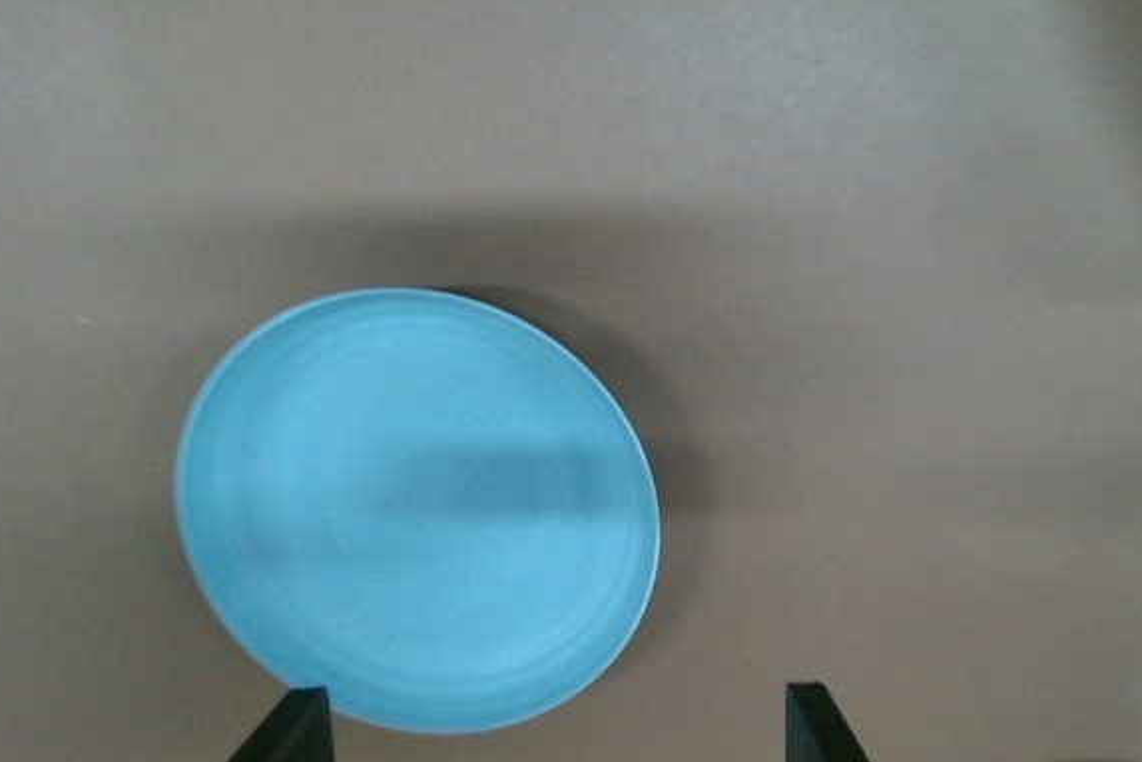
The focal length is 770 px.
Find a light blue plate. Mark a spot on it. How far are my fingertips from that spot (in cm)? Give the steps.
Where the fingertips would meet: at (562, 695), depth ≈ 16.4 cm
Light blue plate: at (419, 519), depth ≈ 33.6 cm
Forward = object depth - fingertip depth = 33.6 - 16.4 = 17.2 cm
Right of the fingertips ≈ -7.3 cm
Down from the fingertips ≈ -1.4 cm
Straight-line distance = √(forward² + right² + down²) = √(17.2² + (-7.3)² + (-1.4)²) = 18.7 cm
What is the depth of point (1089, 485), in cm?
31.6
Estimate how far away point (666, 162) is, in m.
0.287
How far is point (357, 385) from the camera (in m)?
0.319
